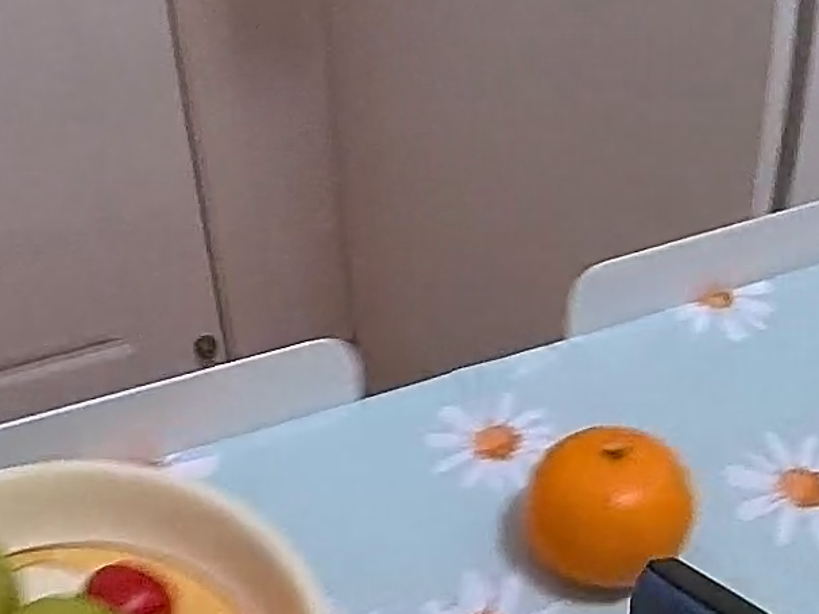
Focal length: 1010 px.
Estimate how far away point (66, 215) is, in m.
1.28
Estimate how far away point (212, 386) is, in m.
0.41
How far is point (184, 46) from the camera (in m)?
1.21
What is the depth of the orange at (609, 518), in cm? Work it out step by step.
Real size ≈ 5.5 cm
Endpoints: (609, 428), (609, 587)
Size in pixels = 587 - 428 = 159 px
Distance from the camera = focal length × real size / size in pixels = 1010 × 5.5 / 159 = 34.9 cm
